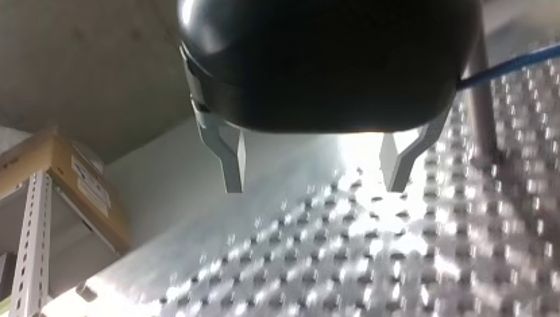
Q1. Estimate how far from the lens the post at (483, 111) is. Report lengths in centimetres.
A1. I'd estimate 20.6 centimetres.

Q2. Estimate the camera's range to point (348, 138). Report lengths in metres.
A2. Close to 0.292 metres.

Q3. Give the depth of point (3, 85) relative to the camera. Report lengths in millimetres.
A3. Point (3, 85) sits about 2085 millimetres away.

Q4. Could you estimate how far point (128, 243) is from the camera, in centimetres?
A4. The camera is 148.5 centimetres from point (128, 243).

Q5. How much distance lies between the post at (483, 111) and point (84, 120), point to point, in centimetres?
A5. Approximately 239.9 centimetres.

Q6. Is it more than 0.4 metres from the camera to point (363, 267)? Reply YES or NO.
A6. NO

